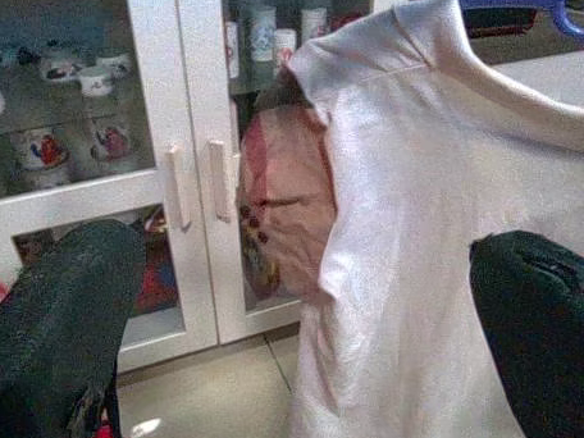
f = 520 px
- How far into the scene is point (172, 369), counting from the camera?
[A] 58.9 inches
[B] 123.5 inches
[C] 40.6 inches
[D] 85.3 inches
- C
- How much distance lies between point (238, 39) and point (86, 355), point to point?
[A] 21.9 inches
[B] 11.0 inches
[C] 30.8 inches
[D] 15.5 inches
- C
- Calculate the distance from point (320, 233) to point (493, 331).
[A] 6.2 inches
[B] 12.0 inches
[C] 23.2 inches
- B
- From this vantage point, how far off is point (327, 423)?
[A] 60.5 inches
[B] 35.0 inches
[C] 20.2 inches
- C
